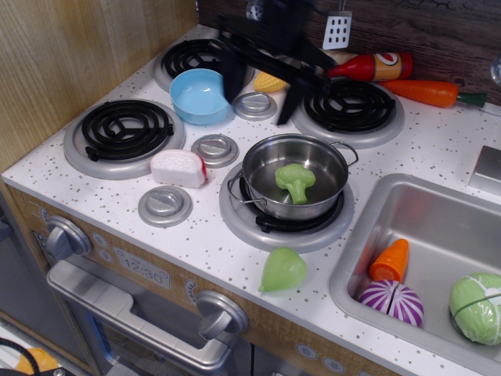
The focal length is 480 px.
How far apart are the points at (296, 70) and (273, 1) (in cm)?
6.0
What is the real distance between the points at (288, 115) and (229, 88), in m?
0.055
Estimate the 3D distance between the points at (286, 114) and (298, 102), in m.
0.018
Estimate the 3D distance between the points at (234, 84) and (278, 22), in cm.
7.6
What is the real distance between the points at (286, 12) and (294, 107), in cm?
7.6
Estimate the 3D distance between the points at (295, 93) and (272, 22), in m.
0.057
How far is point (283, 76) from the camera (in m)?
0.382
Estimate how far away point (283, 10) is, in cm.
34.0
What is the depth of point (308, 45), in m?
0.374
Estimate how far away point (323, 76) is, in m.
0.369
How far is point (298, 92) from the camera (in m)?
0.374
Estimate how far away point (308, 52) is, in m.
0.368
